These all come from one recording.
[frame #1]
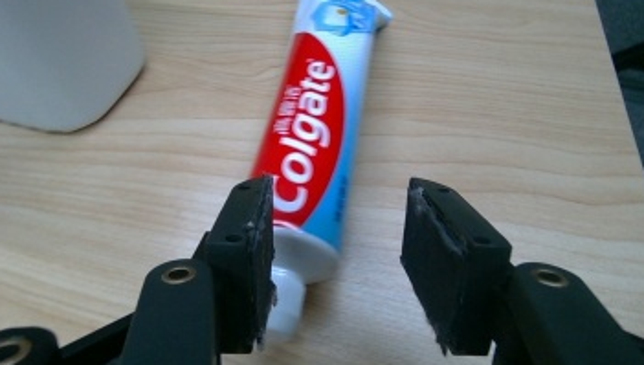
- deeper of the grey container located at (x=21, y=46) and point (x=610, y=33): point (x=610, y=33)
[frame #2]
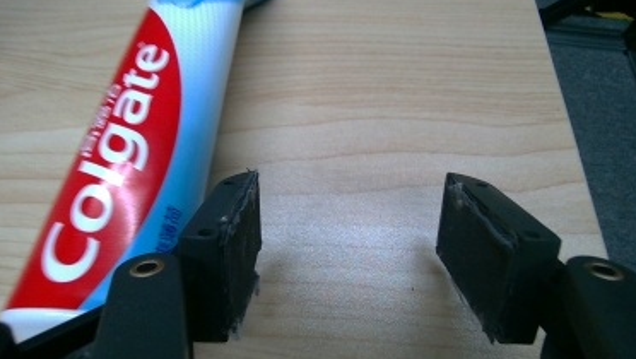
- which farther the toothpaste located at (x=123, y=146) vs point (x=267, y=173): point (x=267, y=173)
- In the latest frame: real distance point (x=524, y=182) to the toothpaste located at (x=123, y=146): 12.3 cm
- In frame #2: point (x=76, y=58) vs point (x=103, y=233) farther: point (x=76, y=58)
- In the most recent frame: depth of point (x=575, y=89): 97.3 cm
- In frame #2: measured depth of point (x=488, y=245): 7.4 cm
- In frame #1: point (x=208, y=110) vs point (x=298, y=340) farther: point (x=208, y=110)
